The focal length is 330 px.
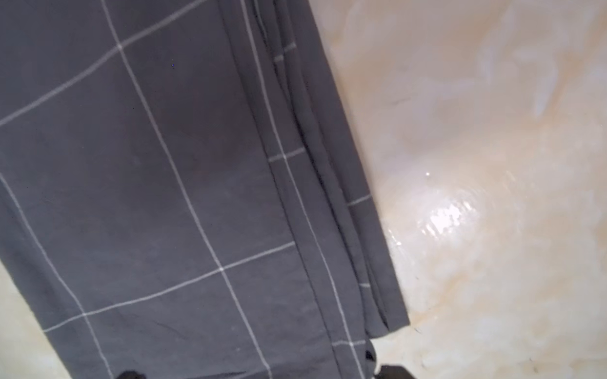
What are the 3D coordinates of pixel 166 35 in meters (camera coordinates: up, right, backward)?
(0.060, -0.058, -0.135)

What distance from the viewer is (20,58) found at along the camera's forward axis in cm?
13.2

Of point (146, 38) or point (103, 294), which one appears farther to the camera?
point (103, 294)

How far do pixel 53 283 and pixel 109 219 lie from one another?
0.173 feet

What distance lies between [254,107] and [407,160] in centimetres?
7.0

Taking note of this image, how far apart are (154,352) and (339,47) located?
0.17 m

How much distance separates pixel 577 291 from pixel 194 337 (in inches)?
7.26

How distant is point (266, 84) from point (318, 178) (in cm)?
4.5

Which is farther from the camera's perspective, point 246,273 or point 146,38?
point 246,273

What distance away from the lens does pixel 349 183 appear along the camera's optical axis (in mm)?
155

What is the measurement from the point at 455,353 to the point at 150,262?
0.525 ft

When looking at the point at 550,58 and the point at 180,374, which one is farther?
the point at 180,374

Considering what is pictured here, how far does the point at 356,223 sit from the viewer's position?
0.16 m

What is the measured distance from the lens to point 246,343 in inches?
6.65

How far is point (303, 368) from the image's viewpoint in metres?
0.17

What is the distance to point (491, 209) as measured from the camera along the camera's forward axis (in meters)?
0.16

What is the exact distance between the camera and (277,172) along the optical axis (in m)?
0.15

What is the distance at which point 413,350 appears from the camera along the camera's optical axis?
174mm

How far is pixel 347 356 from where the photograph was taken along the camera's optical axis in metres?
0.17

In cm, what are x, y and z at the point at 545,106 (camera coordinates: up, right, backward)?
(3.0, 9.5, -15.1)

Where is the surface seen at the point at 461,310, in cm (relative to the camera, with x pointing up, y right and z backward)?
(-5.5, 7.5, -16.9)
